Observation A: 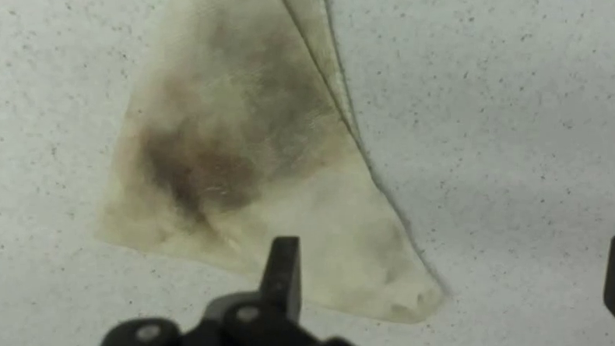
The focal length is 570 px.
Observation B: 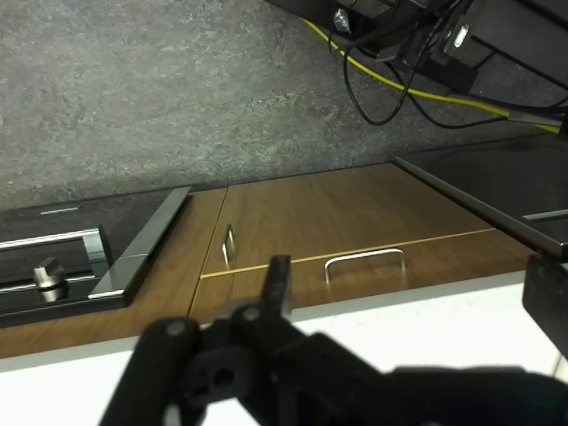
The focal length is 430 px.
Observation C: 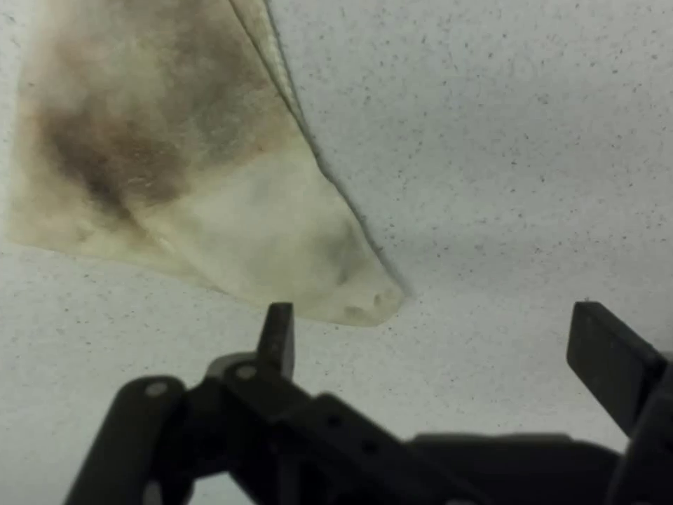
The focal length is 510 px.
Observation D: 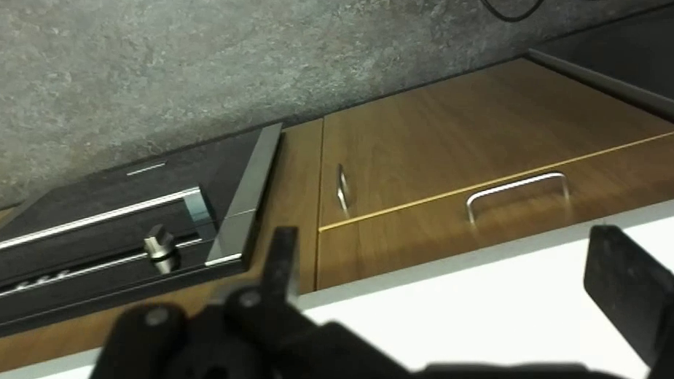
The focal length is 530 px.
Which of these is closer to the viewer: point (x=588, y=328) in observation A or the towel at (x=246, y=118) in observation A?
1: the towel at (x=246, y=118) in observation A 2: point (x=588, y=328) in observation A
1: the towel at (x=246, y=118) in observation A
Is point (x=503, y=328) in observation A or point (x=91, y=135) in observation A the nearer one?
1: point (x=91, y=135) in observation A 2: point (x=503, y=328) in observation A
1: point (x=91, y=135) in observation A
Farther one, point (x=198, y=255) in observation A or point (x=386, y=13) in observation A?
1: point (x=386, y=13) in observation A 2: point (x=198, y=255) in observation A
2: point (x=198, y=255) in observation A
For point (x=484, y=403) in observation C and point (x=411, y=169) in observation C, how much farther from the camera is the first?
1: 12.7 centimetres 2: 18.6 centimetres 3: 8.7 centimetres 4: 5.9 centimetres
1: 12.7 centimetres
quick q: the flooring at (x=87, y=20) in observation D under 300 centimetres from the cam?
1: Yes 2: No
1: Yes
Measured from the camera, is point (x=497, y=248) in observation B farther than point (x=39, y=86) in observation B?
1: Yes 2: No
2: No
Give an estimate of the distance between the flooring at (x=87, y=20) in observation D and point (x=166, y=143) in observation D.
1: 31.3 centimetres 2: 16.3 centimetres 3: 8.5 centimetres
1: 31.3 centimetres
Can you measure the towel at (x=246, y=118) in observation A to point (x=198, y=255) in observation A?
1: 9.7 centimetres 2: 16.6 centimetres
1: 9.7 centimetres
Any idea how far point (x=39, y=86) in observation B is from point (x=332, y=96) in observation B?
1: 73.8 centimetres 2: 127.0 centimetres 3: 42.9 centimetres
1: 73.8 centimetres
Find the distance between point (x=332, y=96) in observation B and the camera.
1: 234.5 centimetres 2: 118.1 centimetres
2: 118.1 centimetres
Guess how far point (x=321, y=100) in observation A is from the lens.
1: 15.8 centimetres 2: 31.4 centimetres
2: 31.4 centimetres
